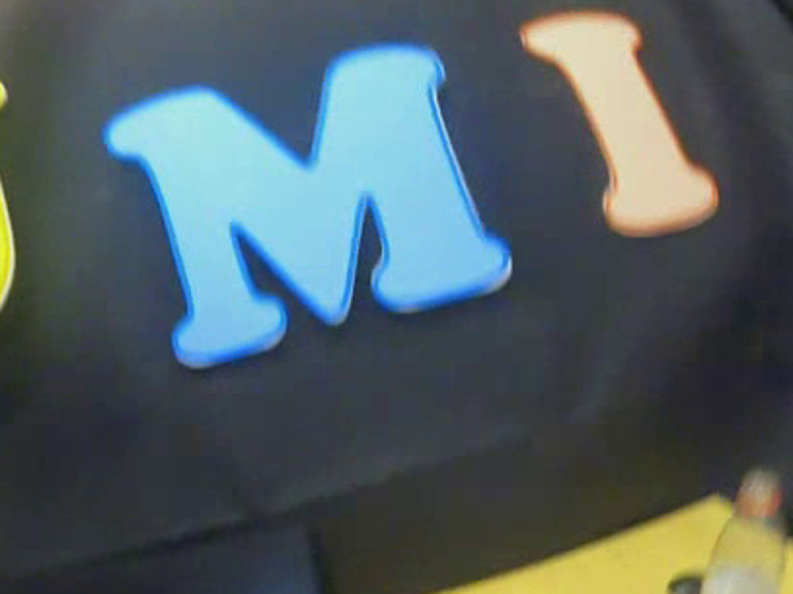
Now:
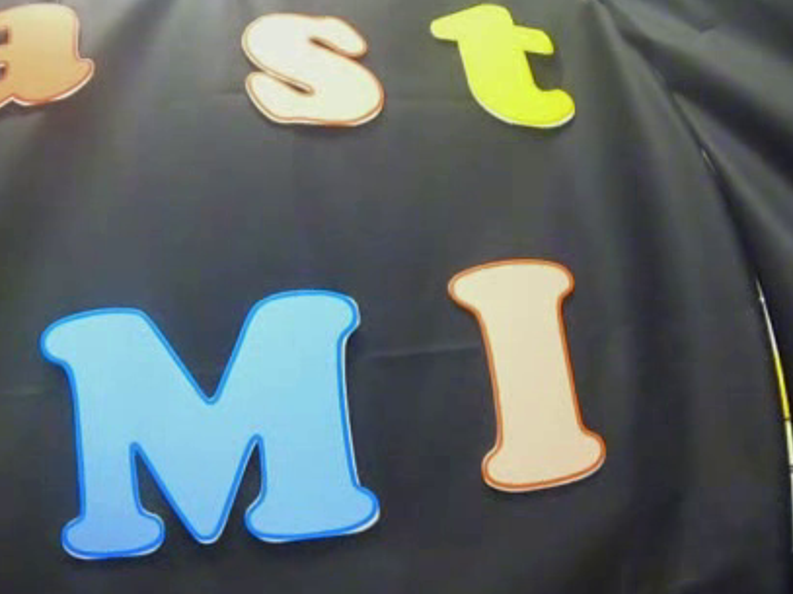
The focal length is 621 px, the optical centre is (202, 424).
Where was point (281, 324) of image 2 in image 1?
[364, 80]
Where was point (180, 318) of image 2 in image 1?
[252, 89]
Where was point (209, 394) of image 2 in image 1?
[304, 160]
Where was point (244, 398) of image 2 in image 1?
[342, 159]
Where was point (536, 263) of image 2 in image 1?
[600, 18]
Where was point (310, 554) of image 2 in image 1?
[445, 321]
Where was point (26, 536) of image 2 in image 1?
[129, 357]
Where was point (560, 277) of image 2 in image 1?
[626, 30]
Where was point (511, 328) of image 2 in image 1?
[594, 73]
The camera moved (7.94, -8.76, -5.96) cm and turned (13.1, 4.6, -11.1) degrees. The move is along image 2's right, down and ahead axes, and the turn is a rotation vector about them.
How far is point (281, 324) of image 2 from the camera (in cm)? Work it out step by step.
In image 1: (364, 80)
Lens distortion: too large to triangulate
Estimated depth: about 60.4 cm
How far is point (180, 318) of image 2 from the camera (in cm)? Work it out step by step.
In image 1: (252, 89)
Lens distortion: too large to triangulate
Estimated depth: about 61.0 cm
